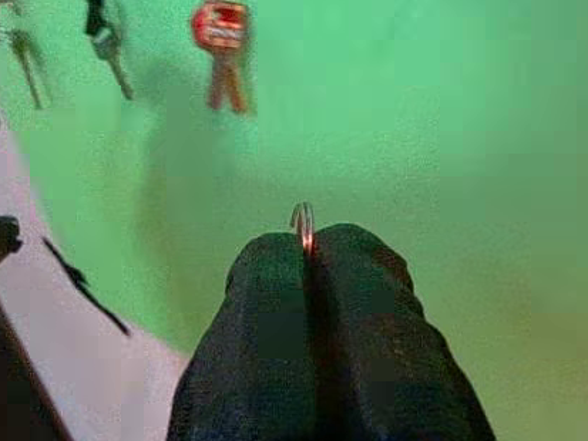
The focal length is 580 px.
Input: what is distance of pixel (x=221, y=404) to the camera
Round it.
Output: It's about 6 centimeters away.
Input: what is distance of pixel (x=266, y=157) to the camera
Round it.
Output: It's about 25 centimeters away.
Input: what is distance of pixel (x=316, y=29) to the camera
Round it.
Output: It's about 20 centimeters away.
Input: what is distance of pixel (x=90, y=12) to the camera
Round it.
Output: It's about 26 centimeters away.
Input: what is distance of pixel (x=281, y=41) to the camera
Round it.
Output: It's about 21 centimeters away.
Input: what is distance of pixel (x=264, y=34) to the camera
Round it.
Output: It's about 22 centimeters away.
